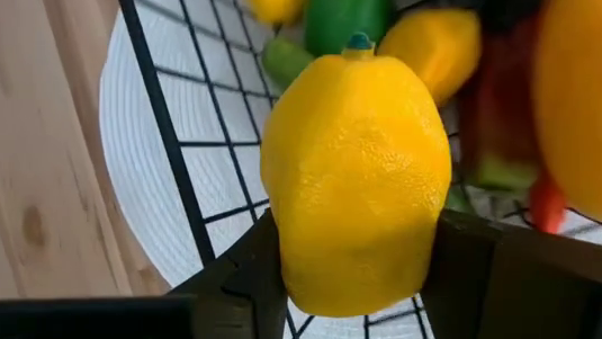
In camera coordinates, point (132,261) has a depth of 0.27 meters.
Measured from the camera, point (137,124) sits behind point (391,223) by 0.18 meters.
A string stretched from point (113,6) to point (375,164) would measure 0.28 meters.
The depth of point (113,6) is 0.27 meters.
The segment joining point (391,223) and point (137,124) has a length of 0.23 meters.
